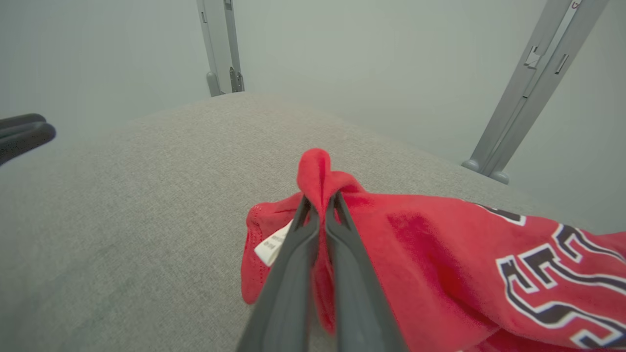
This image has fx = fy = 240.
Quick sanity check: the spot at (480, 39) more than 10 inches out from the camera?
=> yes
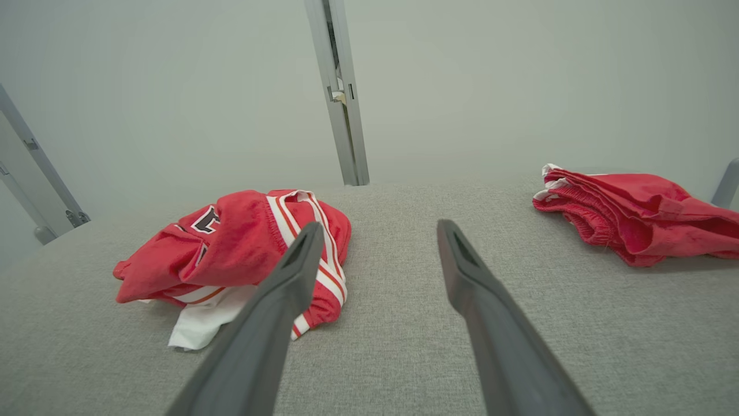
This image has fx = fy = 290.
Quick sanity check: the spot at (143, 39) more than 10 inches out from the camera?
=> yes
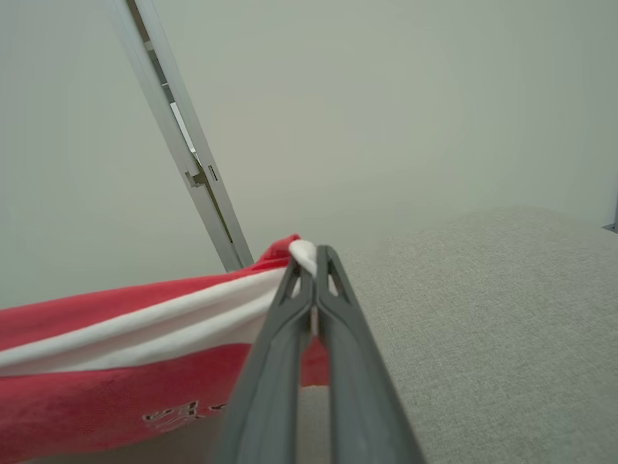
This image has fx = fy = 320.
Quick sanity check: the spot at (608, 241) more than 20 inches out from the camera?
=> no
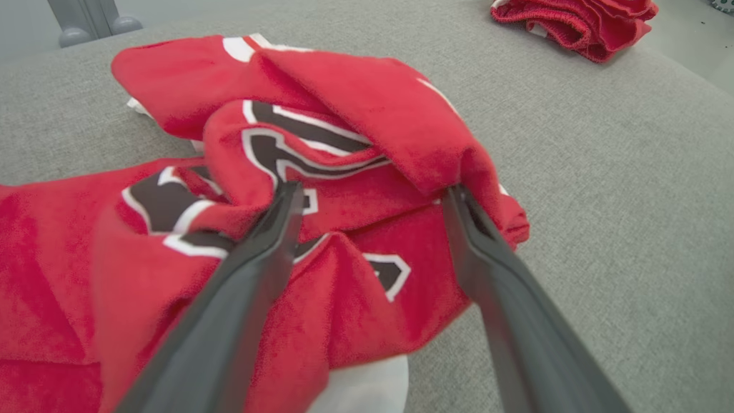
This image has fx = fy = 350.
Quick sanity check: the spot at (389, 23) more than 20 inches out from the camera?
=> no
